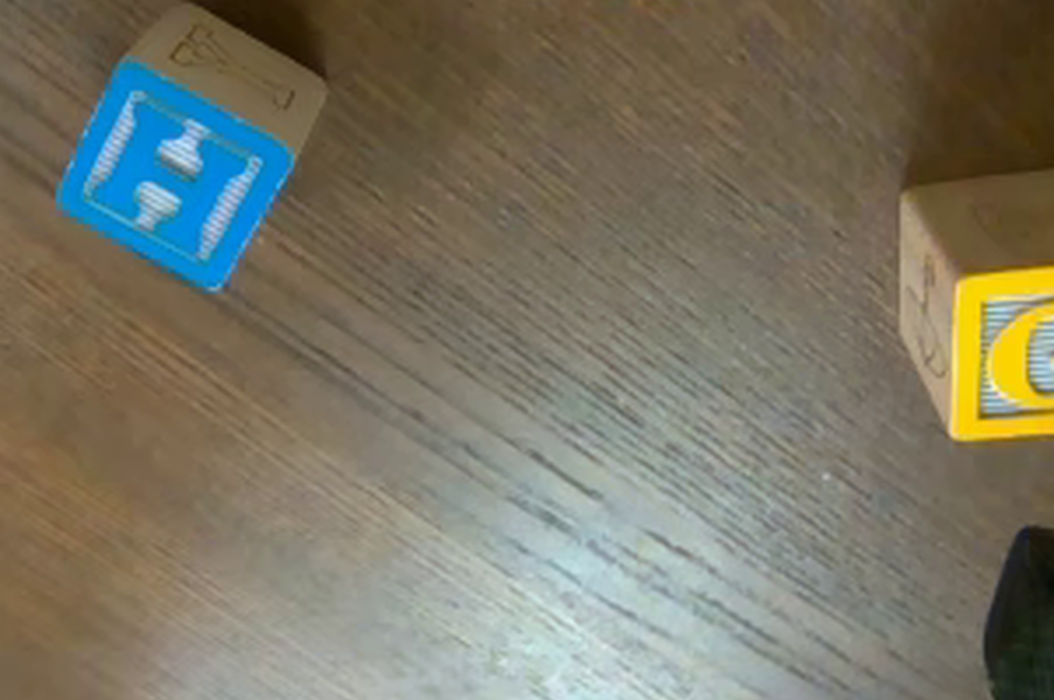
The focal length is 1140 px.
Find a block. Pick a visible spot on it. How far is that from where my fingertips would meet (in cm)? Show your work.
Where the fingertips would meet: pixel (350, 621), depth ≈ 9.5 cm
Block: pixel (1038, 264), depth ≈ 16.3 cm
Forward = object depth - fingertip depth = 16.3 - 9.5 = 6.8 cm
Right of the fingertips ≈ 9.9 cm
Down from the fingertips ≈ -2.7 cm
Total distance = sqrt(forward^2 + right^2 + down^2) = sqrt(6.8^2 + 9.9^2 + (-2.7)^2) = 12.3 cm
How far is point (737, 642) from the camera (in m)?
0.243
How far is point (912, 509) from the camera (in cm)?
22.1
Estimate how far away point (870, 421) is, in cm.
21.4
